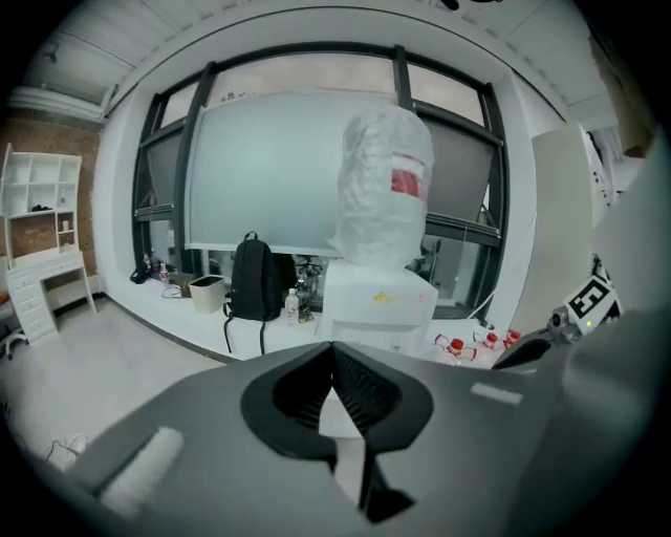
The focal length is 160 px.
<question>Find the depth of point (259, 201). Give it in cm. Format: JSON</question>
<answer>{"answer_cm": 99.7}</answer>
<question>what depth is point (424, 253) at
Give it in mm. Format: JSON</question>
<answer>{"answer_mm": 1080}</answer>
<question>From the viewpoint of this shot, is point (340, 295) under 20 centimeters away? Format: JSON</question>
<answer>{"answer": false}</answer>
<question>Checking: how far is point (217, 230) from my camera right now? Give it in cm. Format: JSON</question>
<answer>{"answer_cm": 105.7}</answer>
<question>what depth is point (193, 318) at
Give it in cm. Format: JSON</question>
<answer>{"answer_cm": 83.7}</answer>
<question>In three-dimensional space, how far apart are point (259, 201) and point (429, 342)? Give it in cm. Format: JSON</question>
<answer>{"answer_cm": 142.6}</answer>
